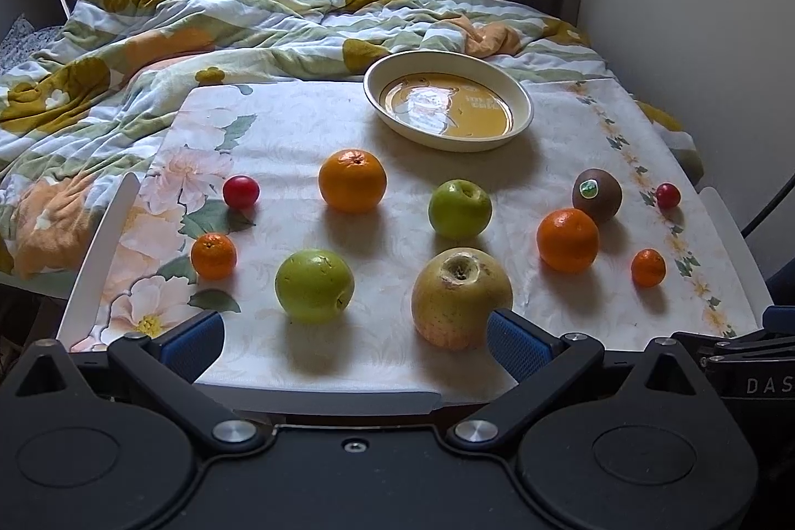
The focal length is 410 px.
> I want the one farther from the camera, the orange @ (567, 236) or the cherry tomato @ (240, 189).
The cherry tomato.
> how wide would u say the cherry tomato @ (240, 189) is
Answer in cm.
3.2 cm.
> The green apple @ (313, 283) less wide than 12 cm? Answer yes or no.
Yes.
